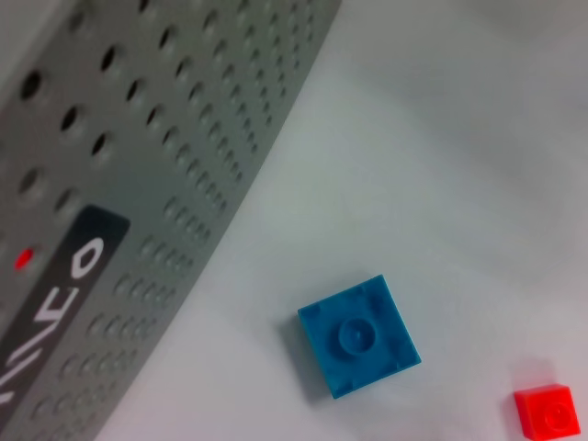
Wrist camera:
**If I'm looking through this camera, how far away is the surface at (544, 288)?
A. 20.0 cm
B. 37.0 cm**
A.

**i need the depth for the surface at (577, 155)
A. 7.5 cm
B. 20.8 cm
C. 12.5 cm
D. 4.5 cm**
B.

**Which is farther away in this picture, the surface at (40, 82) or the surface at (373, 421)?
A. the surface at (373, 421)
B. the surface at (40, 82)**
A.

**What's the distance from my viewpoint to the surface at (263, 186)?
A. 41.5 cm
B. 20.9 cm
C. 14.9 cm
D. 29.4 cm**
B.

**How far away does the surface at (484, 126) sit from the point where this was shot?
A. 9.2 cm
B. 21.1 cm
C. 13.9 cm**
B.

